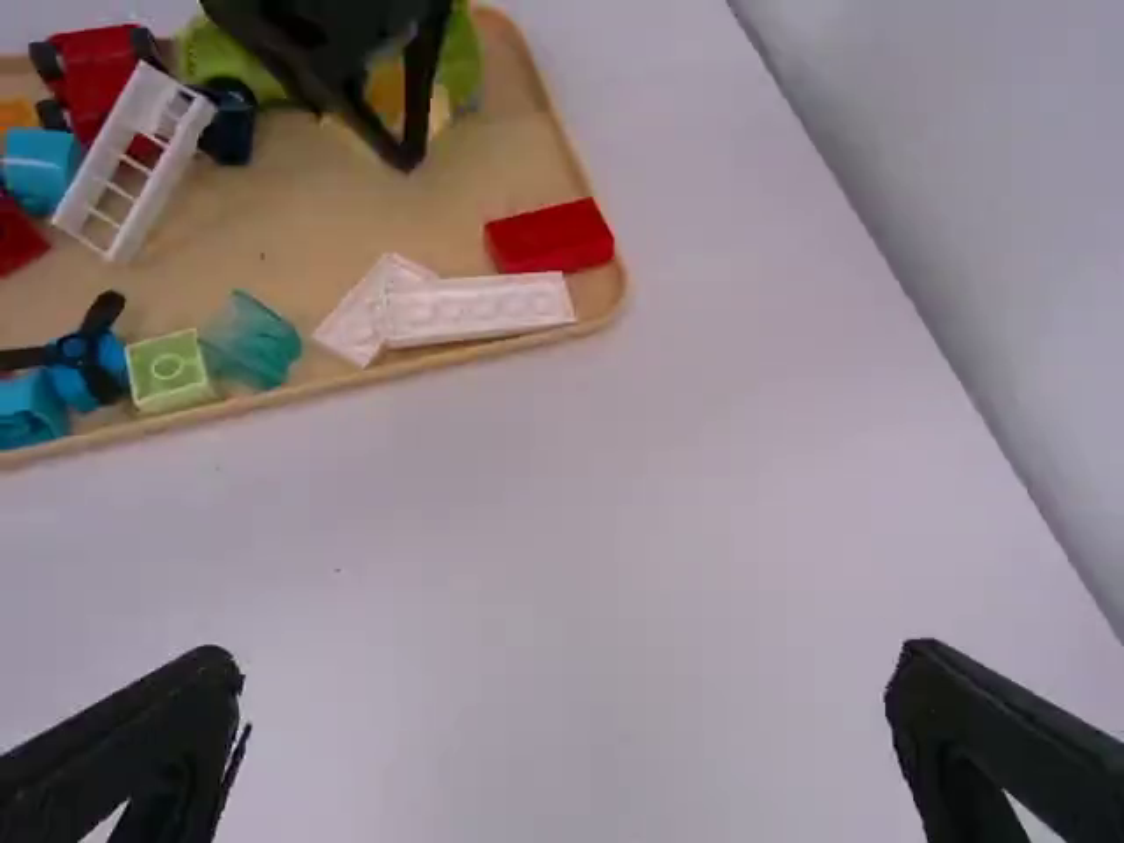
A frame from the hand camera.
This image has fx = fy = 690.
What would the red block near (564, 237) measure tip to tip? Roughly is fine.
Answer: 65 millimetres
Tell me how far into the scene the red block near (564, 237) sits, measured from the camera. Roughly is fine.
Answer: 373 millimetres
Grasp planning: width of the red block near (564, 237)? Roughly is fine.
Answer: 35 millimetres
